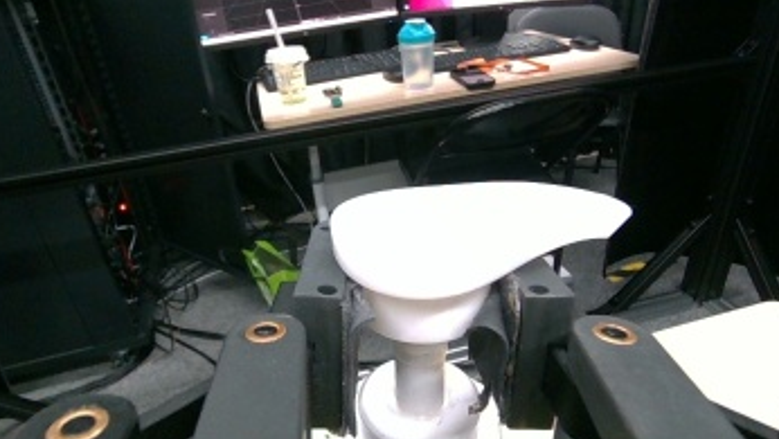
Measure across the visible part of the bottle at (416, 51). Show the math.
Real size ≈ 16.1 cm
Opposite edges: (416, 19), (416, 88)
Size in pixels = 88 − 19 = 69 px
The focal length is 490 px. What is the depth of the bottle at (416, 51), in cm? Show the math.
Distance = focal length × real size / size in pixels = 490 × 16.1 / 69 = 114.3 cm
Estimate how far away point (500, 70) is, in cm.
124.2
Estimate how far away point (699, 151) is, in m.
1.293
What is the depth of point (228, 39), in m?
1.323
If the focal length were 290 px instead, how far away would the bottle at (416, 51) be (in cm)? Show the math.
Distance = focal length × real size / size in pixels = 290 × 16.1 / 69 = 67.7 cm
